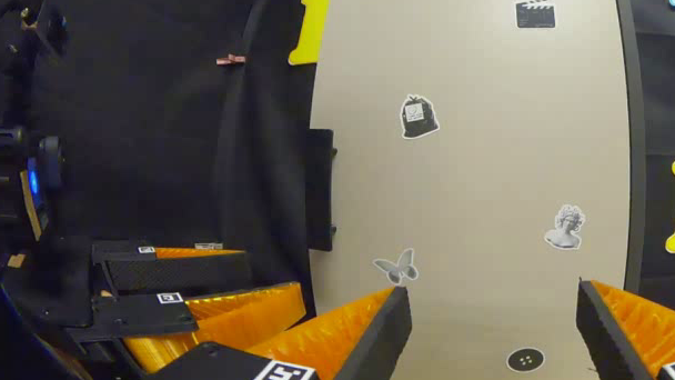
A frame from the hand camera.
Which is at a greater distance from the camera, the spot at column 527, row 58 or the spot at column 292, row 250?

the spot at column 292, row 250

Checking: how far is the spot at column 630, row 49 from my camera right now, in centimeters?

~22.2cm

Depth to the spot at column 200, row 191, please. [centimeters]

~111.7cm

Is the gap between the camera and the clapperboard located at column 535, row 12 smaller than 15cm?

no

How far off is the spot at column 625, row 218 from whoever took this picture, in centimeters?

~23.8cm

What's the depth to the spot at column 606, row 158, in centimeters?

~24.4cm

